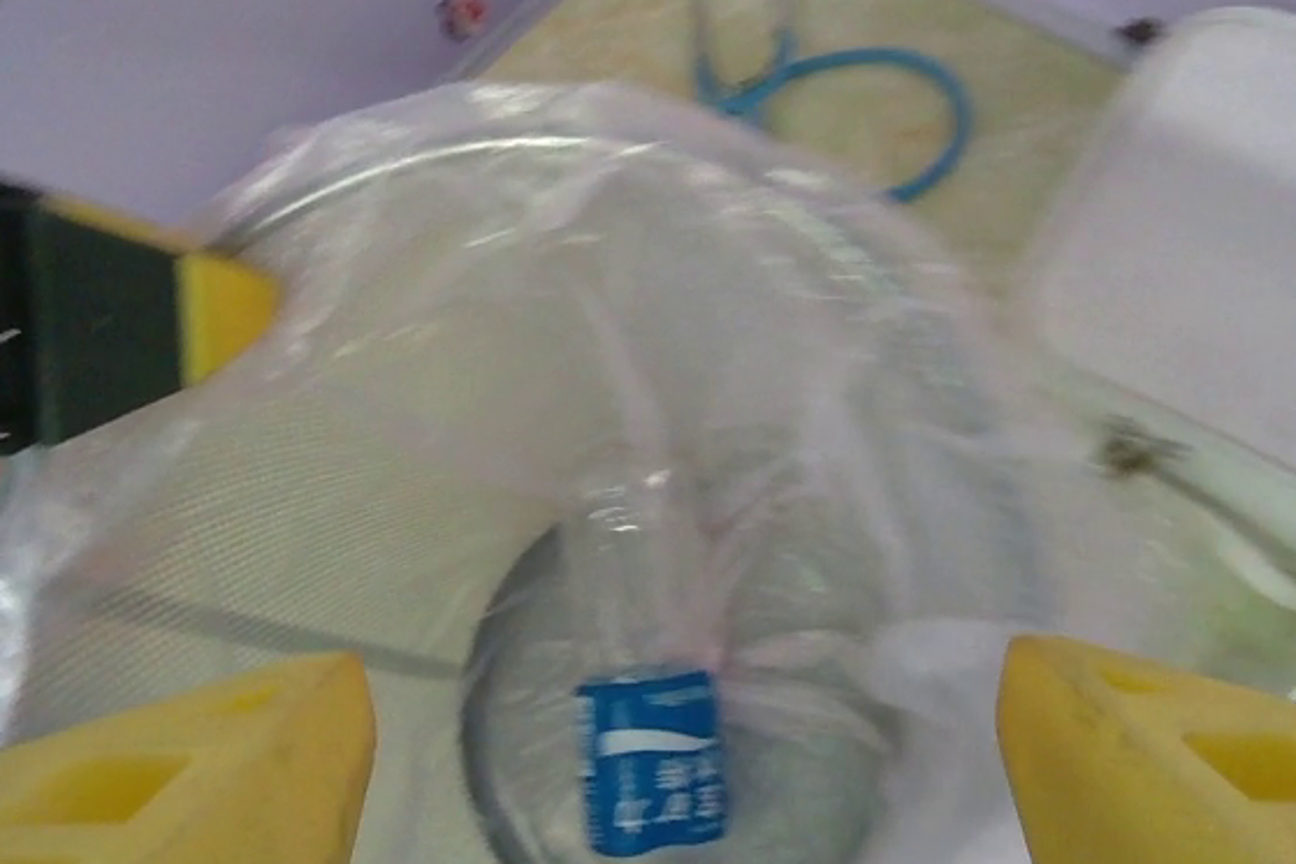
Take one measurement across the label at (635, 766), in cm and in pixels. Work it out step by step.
Physical size ≈ 6.0 cm
Edges: (584, 772), (722, 758)
Size in pixels = √((722 − 584)² + (772 − 758)²) = 139 px
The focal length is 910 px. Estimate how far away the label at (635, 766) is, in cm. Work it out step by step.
Depth = focal length × physical size / size in pixels = 910 × 6.0 / 139 = 39.3 cm
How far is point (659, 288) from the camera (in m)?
0.29
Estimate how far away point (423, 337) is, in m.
0.31
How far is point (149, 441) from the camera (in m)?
0.26
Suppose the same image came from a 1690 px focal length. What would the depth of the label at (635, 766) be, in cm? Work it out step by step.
Depth = focal length × physical size / size in pixels = 1690 × 6.0 / 139 = 72.9 cm
